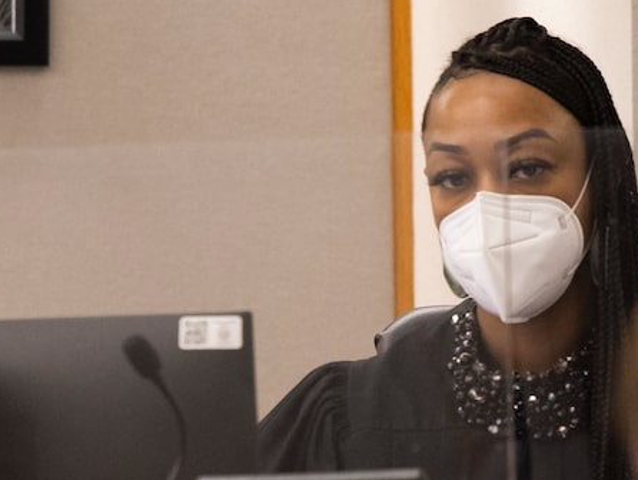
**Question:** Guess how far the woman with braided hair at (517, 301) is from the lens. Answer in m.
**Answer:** ~1.70 meters

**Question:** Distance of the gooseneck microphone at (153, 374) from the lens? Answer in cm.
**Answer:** ~153 centimeters

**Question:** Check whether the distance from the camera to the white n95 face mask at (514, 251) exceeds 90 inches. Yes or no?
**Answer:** No

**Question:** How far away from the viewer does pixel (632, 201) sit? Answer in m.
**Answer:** ~1.72 meters

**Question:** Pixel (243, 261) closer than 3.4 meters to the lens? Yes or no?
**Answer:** Yes

